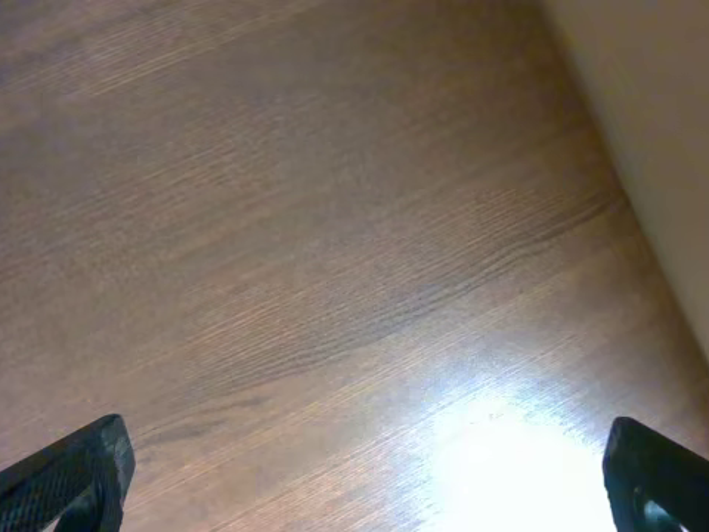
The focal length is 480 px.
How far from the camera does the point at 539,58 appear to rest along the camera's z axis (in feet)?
1.403

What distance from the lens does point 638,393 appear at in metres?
0.428

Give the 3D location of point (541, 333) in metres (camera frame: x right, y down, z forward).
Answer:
(0.165, 0.059, 0.418)

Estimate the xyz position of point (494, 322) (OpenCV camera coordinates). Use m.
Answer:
(0.122, 0.049, 0.413)

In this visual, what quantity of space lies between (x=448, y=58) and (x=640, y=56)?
0.152m

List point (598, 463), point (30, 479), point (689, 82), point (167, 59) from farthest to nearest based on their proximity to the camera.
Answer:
1. point (598, 463)
2. point (167, 59)
3. point (689, 82)
4. point (30, 479)

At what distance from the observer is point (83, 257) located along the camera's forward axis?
14.69 inches

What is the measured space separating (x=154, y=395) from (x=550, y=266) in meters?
0.347

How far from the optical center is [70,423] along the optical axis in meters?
0.367

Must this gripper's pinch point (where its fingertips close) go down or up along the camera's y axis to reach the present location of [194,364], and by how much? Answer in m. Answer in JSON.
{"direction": "down", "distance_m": 0.043}

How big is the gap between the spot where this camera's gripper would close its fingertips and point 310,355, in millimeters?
302

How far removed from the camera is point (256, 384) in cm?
38.6

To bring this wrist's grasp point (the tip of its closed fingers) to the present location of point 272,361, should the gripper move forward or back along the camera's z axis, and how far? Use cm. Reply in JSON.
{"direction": "forward", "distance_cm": 29.3}

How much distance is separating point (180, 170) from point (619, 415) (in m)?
0.435

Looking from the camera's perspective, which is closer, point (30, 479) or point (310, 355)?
point (30, 479)

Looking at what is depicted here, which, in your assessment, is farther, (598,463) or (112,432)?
(598,463)

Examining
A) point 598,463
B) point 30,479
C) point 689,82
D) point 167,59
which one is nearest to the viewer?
point 30,479

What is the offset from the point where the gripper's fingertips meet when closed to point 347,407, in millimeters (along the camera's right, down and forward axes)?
(-8, 81, 300)

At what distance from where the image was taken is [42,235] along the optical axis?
1.214 ft

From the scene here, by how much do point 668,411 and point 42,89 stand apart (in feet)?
1.967

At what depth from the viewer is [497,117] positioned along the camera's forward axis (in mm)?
420

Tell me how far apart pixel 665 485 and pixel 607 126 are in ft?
1.403

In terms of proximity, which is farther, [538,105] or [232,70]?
[538,105]

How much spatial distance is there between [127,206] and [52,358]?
0.128 meters

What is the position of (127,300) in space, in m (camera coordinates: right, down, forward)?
(-0.175, 0.027, 0.376)

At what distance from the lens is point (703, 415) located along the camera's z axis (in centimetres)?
43.6

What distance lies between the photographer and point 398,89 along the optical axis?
410mm
